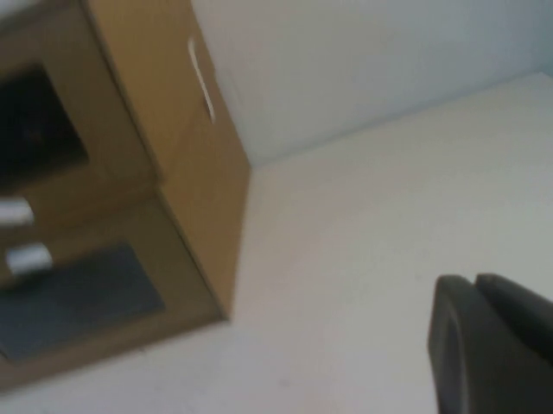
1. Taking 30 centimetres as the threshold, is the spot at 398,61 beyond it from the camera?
yes
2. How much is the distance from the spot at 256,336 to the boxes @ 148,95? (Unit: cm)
23.0
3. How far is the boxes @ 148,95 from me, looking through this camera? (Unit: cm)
45.0
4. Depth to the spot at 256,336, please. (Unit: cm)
45.9
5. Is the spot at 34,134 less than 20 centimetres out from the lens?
no
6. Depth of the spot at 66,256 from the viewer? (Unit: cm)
46.6
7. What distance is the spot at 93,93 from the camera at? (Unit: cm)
39.2
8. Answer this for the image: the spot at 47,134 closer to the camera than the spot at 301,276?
yes
